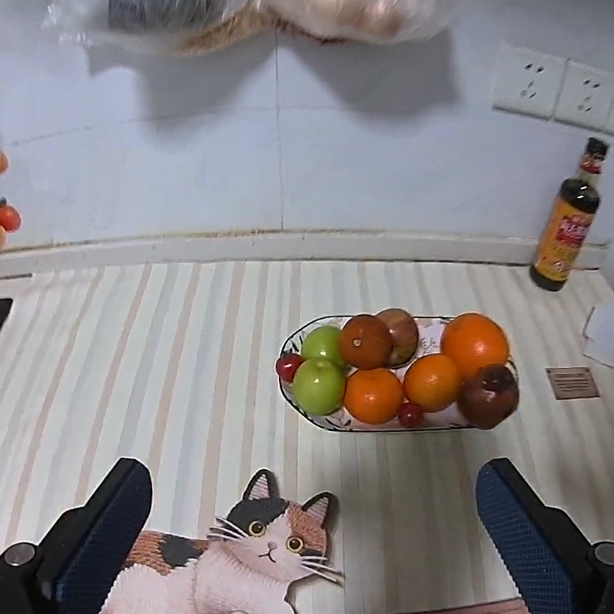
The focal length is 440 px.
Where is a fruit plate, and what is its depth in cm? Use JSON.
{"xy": [450, 419], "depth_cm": 46.2}
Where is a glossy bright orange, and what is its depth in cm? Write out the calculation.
Location: (374, 396)
Edge pixels: (344, 396), (403, 396)
Apparent size = 403 - 344 = 59 px
True size ≈ 6.0 cm
Depth = focal length * true size / apparent size = 440 * 6.0 / 59 = 44.7 cm
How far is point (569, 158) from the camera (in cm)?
51.0
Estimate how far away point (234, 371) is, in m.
0.514
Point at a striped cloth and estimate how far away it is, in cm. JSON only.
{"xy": [150, 364], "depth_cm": 51.8}
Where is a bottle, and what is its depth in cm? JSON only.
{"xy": [577, 201], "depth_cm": 49.7}
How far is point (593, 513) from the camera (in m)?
0.388
